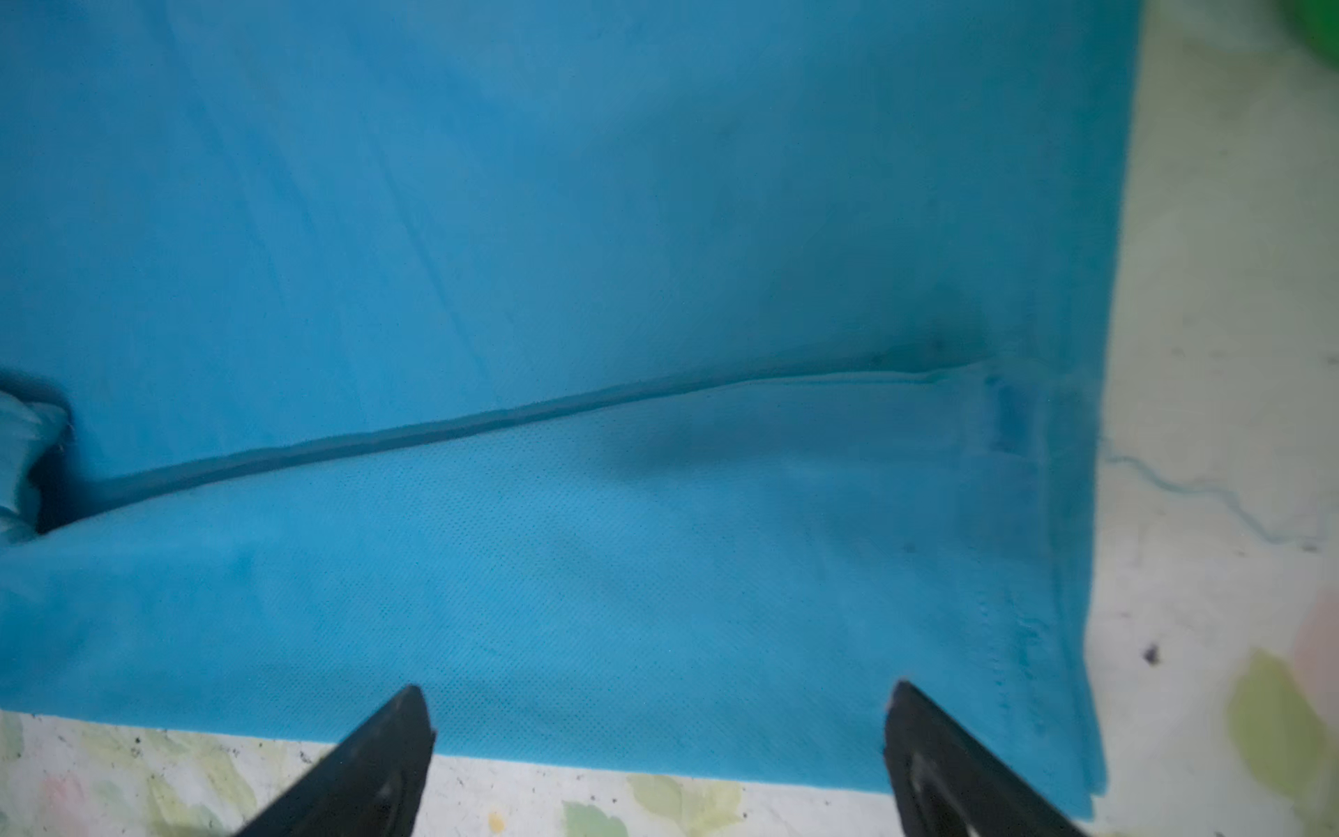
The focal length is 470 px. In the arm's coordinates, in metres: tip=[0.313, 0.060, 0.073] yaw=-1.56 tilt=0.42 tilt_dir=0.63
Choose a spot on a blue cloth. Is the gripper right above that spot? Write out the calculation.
Blue cloth: pixel (653, 585)
Where the gripper would land: (695, 588)
Error right in the picture ≈ -0.014 m
Error up in the picture ≈ 0.000 m
Picture right, in the arm's axes = (cos(yaw), sin(yaw)) = (cos(-1.56), sin(-1.56)) = (0.011, -1.000)
Picture up, in the arm's axes = (-sin(yaw), cos(yaw)) = (1.000, 0.011)
Move = error right × picture right + error up × picture up = -0.014 × (0.011, -1.000) + 0.000 × (1.000, 0.011) = (0.000, 0.014) m
Target = tip + move = (0.313, 0.060) + (0.000, 0.014) = (0.313, 0.074) m
Distance to move = √(0.000² + 0.014²) = 0.014 m
Lined up (within 0.02 m)? 0.014 < 0.02, so yes
